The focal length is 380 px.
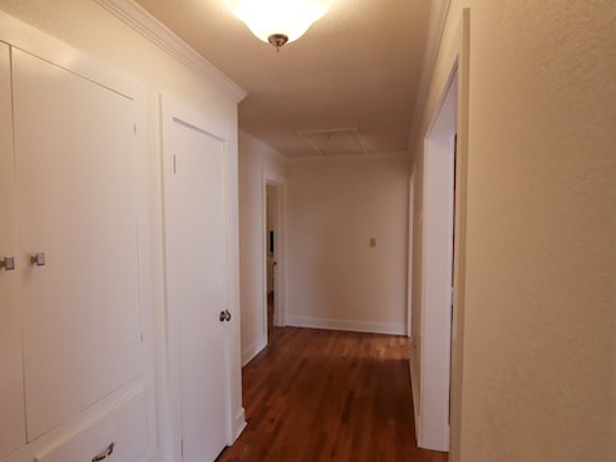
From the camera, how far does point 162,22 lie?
65.6 inches

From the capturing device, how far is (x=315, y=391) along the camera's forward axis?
3.30 metres

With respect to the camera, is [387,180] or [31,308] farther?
[387,180]

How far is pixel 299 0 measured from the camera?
53.2 inches

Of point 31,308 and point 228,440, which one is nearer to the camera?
point 31,308

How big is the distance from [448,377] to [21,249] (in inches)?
93.0

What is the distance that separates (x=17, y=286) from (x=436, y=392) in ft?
7.65

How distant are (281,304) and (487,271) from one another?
459 cm

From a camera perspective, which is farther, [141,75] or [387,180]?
[387,180]

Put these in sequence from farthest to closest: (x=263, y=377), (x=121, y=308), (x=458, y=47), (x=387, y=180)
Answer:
(x=387, y=180) → (x=263, y=377) → (x=121, y=308) → (x=458, y=47)

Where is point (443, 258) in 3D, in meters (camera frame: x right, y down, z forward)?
(0.83, 0.17, 2.41)

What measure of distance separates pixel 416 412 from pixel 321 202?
3.03 metres

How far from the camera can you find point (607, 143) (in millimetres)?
430

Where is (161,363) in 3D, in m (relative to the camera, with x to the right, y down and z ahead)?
(-0.70, 0.63, 1.71)

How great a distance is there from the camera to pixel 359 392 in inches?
130

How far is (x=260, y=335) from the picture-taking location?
4.37m

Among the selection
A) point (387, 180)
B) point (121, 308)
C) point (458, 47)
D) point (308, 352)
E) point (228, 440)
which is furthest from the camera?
point (387, 180)

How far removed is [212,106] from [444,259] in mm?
1702

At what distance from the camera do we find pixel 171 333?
1.79 meters

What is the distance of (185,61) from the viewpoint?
1.95m

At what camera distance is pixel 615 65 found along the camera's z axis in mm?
417

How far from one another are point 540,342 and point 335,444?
7.47 feet

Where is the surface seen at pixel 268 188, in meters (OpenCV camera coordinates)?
(-0.61, -0.64, 5.66)
